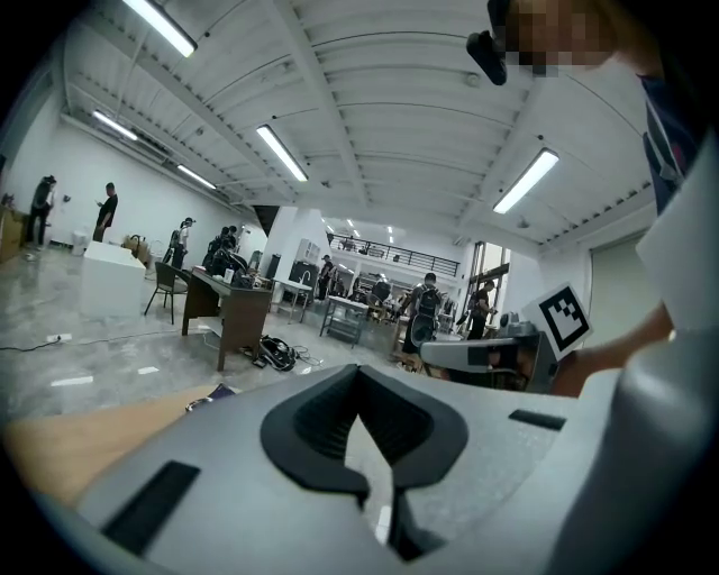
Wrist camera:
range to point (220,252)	1.32 meters.
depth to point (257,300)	1.41 meters.
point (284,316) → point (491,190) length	4.40 meters.
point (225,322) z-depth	1.13 meters.
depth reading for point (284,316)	3.59 meters.
